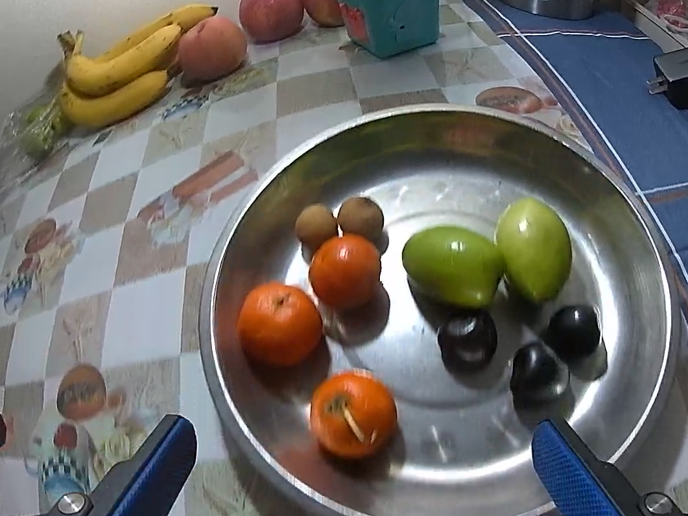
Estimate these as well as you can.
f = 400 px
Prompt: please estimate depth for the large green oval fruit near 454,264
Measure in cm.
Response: 16.9 cm.

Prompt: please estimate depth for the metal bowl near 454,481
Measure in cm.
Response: 16.0 cm.

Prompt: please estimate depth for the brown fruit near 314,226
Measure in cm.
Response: 20.9 cm.

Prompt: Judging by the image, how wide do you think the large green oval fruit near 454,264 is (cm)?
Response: 4.7 cm.

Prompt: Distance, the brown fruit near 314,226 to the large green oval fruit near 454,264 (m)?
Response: 0.081 m.

